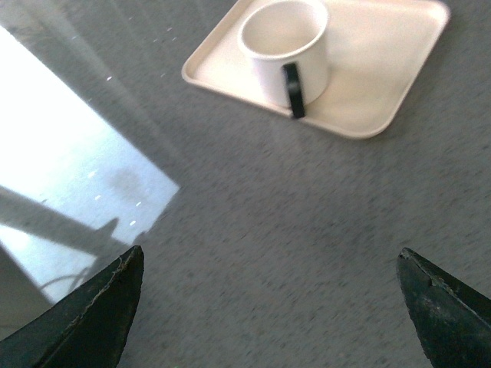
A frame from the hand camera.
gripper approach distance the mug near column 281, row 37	307 mm
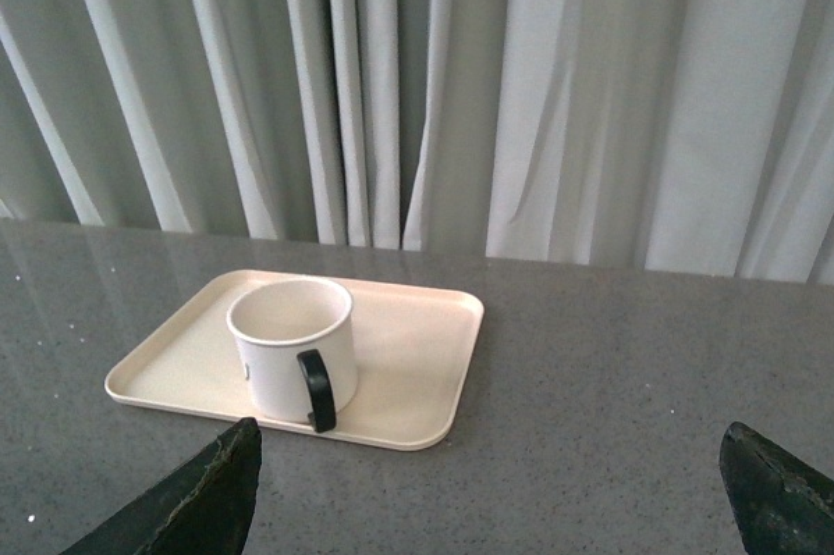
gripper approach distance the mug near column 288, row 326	331 mm
